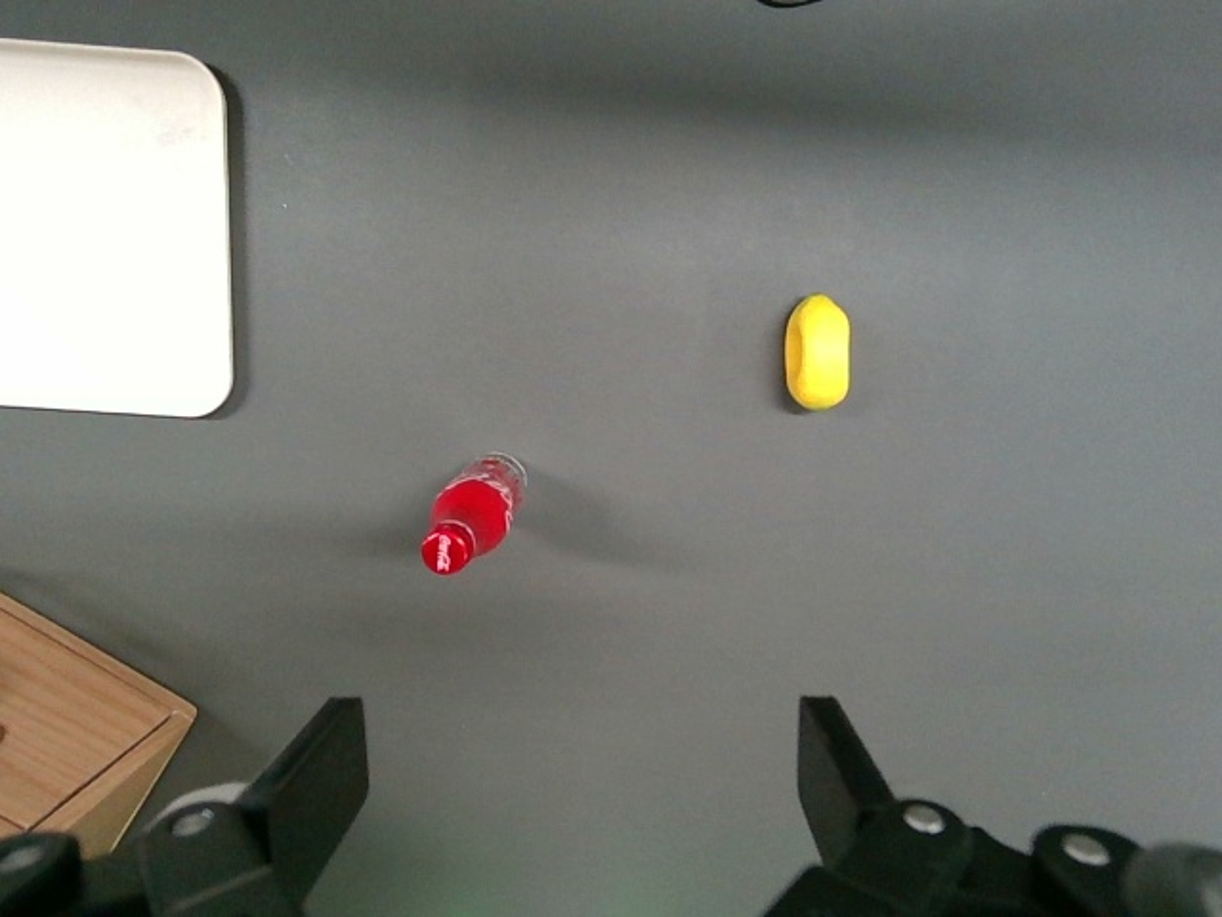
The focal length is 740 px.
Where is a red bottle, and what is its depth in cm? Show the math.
Location: (478, 505)
Edges: (446, 487), (502, 542)
Size in the image = √((502 − 446)² + (542 − 487)²) = 78 px
True size ≈ 5.1 cm
Depth = focal length × true size / size in the image = 740 × 5.1 / 78 = 48.4 cm
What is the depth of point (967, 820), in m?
0.665
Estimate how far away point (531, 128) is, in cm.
55.7
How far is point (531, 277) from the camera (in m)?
0.576
